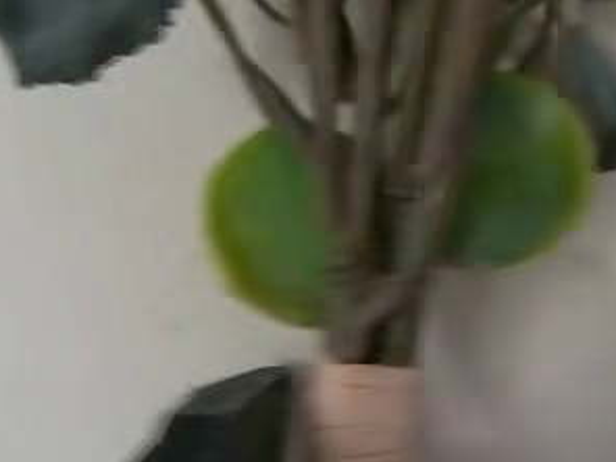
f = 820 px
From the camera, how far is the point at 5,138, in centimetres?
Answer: 12.1 centimetres
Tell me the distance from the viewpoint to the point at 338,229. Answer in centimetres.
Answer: 9.7 centimetres
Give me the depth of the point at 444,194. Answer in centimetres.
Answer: 9.4 centimetres
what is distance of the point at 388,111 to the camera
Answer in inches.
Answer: 3.8 inches
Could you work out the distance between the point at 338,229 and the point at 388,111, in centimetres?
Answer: 1.5 centimetres
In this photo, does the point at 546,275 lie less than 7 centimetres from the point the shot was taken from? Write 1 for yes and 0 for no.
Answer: 0
